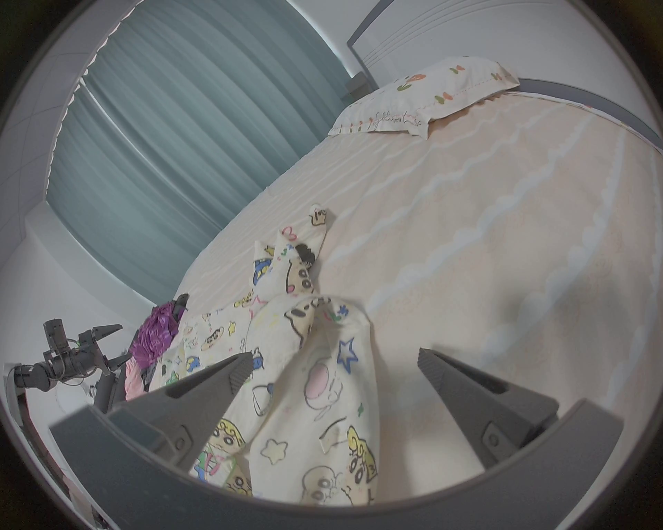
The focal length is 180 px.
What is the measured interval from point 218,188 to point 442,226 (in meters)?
1.634

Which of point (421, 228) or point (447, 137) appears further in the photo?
point (447, 137)

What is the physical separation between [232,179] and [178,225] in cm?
72.4

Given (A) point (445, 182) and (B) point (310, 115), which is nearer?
(A) point (445, 182)

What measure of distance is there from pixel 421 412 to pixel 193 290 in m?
0.856

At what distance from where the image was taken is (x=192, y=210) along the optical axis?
130.2cm

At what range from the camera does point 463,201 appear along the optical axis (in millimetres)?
141

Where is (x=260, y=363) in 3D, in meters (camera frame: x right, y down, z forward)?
(-0.053, 0.074, 0.119)

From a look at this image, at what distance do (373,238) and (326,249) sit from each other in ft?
0.204

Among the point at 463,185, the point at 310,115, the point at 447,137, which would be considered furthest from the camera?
the point at 310,115

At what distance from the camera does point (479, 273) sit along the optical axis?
0.100m

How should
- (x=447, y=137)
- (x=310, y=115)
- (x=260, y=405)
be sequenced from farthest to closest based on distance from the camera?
(x=310, y=115), (x=447, y=137), (x=260, y=405)

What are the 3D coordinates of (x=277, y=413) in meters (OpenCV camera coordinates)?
(-0.042, 0.116, 0.111)

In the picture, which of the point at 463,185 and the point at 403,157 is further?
the point at 403,157

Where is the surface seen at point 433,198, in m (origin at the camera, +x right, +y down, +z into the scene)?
(0.108, -0.071, 0.167)

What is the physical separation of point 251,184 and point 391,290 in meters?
1.521

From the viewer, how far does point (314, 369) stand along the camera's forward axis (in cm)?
12.3

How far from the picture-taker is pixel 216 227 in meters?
1.456

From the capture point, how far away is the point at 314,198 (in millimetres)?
371

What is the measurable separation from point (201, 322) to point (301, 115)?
146.2 centimetres

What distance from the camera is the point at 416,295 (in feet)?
0.394

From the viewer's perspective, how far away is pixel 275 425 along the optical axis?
106 millimetres

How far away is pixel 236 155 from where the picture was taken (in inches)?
44.91
